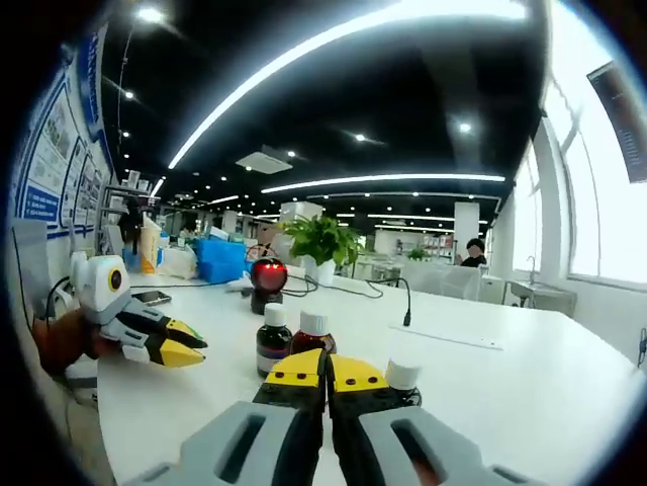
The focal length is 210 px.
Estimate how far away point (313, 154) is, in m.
3.72
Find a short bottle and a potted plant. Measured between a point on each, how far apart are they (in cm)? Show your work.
Short bottle: at (273, 336), depth ≈ 23.3 cm
Potted plant: at (325, 243), depth ≈ 91.5 cm
Difference across the image ≈ 13.3 cm
Depth difference = 91.5 − 23.3 = 68.2 cm
Straight-line distance = √(difference across the image² + depth difference²) = √(13.3² + 68.2²) = 69.5 cm
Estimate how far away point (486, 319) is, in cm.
53.1
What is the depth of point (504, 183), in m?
3.26
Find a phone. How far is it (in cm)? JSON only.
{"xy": [154, 298], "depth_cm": 35.8}
